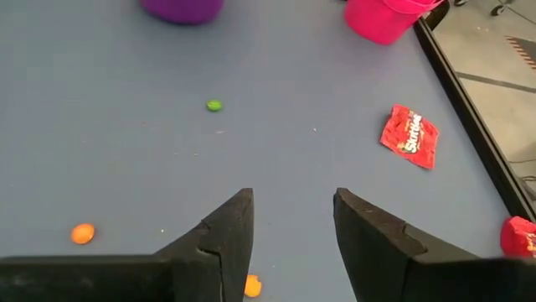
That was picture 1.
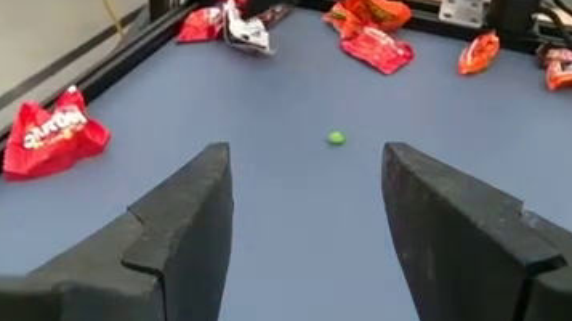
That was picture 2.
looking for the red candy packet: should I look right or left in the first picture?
right
